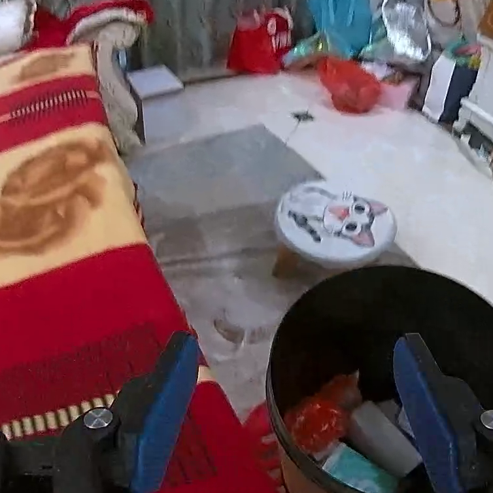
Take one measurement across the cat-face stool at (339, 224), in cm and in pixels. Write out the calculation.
Actual size ≈ 26.8 cm
Edges: (274, 224), (397, 224)
Size in the image = 397 − 274 = 123 px
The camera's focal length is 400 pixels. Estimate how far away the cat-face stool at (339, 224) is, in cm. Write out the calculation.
Distance from the camera = focal length × actual size / size in the image = 400 × 26.8 / 123 = 87.2 cm
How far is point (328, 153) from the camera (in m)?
1.417
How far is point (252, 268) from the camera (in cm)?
97.3
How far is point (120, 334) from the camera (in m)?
0.253
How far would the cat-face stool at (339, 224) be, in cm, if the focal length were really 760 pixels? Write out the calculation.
Distance from the camera = focal length × actual size / size in the image = 760 × 26.8 / 123 = 165.6 cm
